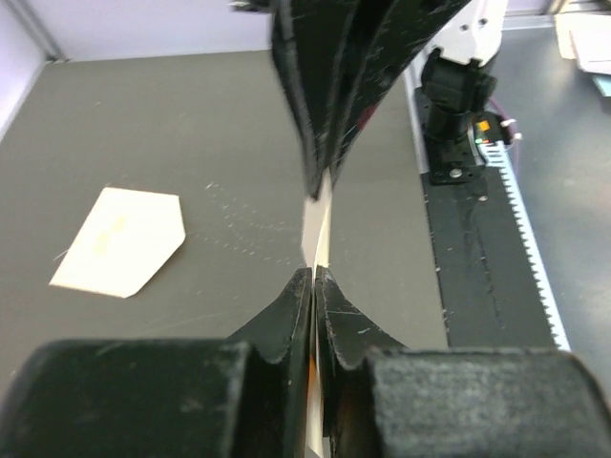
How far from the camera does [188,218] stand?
20.94 inches

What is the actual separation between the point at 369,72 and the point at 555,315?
41.8 cm

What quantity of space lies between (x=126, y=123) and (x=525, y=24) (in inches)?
29.80

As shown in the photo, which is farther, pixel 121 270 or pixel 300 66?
pixel 121 270

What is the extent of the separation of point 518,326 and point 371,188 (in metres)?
0.254

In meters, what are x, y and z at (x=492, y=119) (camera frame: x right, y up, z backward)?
(0.287, 0.173, -0.583)

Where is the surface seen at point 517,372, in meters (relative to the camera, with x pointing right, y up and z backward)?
(0.019, -0.013, -0.035)

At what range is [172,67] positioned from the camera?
0.718 meters

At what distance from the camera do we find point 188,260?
498 mm

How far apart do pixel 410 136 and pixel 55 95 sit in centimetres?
65.7

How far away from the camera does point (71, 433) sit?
1.27 inches

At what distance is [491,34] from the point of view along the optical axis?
0.405 m

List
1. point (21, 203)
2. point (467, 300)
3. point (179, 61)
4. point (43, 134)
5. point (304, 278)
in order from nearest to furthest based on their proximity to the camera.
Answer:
point (304, 278)
point (467, 300)
point (21, 203)
point (43, 134)
point (179, 61)

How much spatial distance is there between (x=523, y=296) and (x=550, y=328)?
4.3 cm

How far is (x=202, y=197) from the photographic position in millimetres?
550

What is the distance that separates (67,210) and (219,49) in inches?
17.04

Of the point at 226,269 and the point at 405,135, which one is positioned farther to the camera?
the point at 405,135

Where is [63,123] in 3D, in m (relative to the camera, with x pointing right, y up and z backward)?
(-0.439, 0.189, -0.656)

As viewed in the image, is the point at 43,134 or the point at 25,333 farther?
the point at 43,134

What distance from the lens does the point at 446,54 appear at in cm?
43.7

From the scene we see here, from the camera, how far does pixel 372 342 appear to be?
0.078m

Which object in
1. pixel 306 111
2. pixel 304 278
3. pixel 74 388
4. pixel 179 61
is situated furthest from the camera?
pixel 179 61

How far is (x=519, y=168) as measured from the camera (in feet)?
1.745
